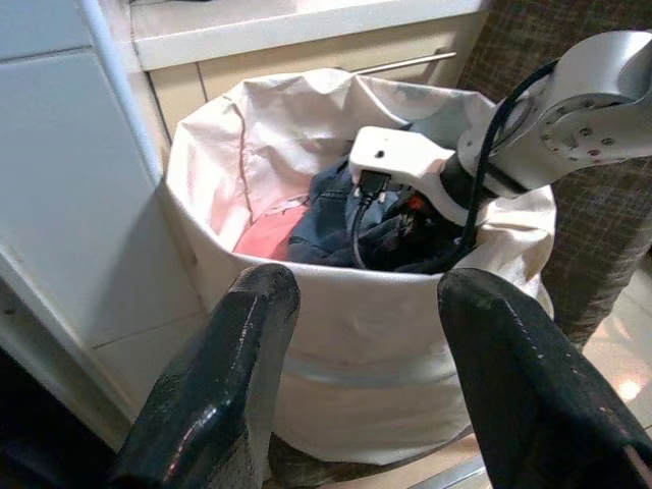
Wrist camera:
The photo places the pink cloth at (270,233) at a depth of 496 mm.
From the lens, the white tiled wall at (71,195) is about 326 mm away.
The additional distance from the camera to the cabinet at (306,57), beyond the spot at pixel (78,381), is 92 mm.
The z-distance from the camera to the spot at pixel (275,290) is 85 mm.
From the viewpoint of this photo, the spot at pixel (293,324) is 104 mm away.
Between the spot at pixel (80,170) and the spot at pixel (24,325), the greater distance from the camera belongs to the spot at pixel (24,325).
